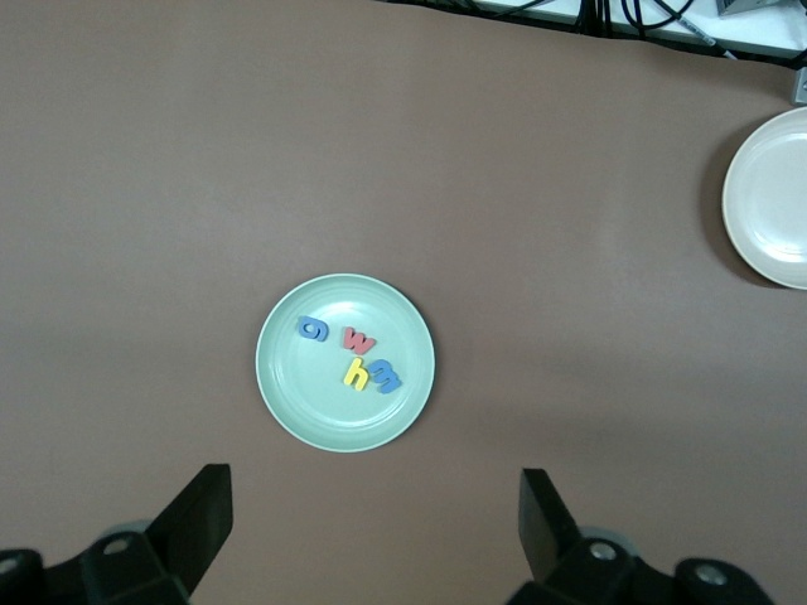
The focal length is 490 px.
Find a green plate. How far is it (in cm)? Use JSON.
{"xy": [304, 359], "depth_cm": 56.5}
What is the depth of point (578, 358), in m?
0.563
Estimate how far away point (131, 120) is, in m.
0.567
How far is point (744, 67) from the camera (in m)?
0.554
